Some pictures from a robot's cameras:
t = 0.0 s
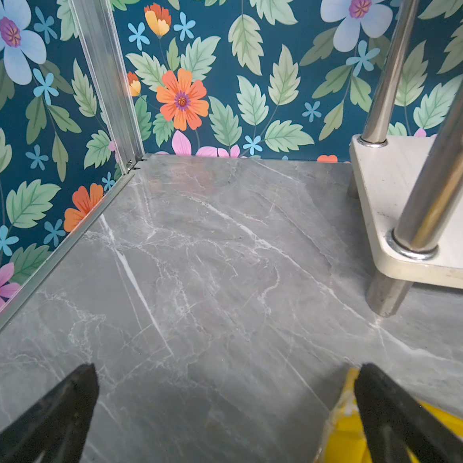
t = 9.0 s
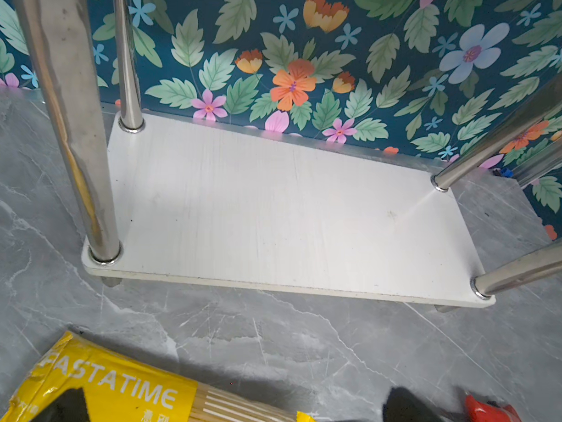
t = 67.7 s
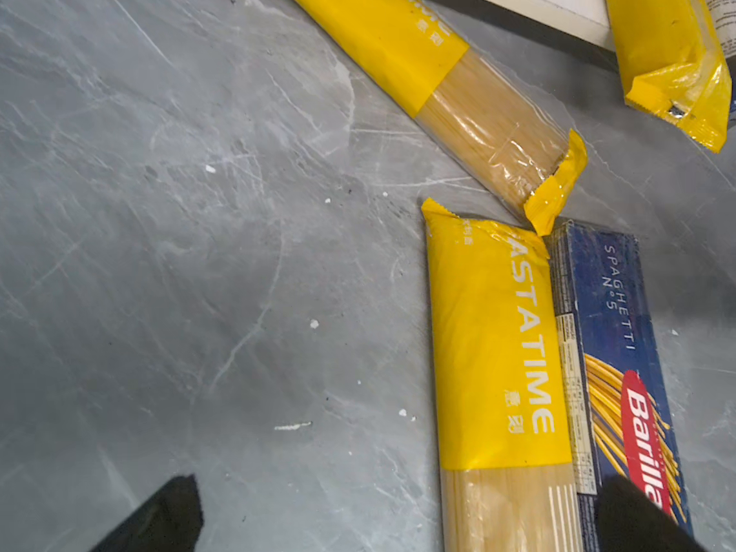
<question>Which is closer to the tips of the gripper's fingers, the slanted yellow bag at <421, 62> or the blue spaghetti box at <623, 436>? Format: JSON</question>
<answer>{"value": "blue spaghetti box"}</answer>
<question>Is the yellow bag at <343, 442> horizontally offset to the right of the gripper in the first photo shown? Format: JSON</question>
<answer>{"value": true}</answer>
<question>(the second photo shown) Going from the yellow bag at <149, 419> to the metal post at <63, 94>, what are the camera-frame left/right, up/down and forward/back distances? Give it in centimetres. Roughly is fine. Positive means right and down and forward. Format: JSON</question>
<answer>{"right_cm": 0, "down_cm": -21, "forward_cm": -12}</answer>
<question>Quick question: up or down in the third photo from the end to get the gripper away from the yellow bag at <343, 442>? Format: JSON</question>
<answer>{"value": "up"}</answer>
